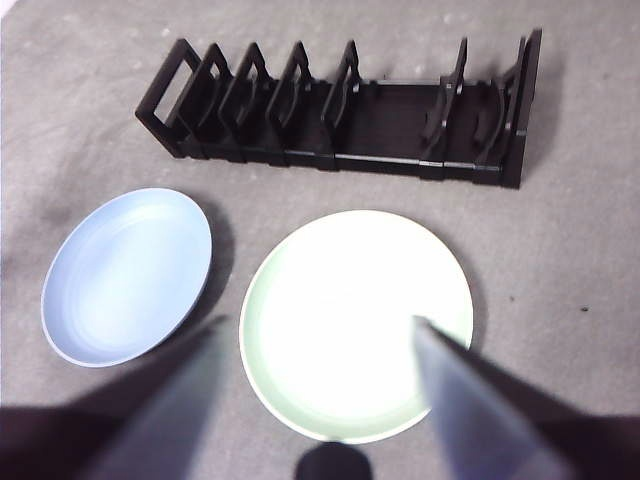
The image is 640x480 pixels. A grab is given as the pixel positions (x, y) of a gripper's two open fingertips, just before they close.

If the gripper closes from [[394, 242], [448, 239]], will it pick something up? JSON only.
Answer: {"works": false, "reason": "slips"}

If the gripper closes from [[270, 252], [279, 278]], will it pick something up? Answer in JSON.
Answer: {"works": false, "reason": "off_balance"}

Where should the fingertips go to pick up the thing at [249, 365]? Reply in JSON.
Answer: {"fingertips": [[417, 259], [445, 237]]}

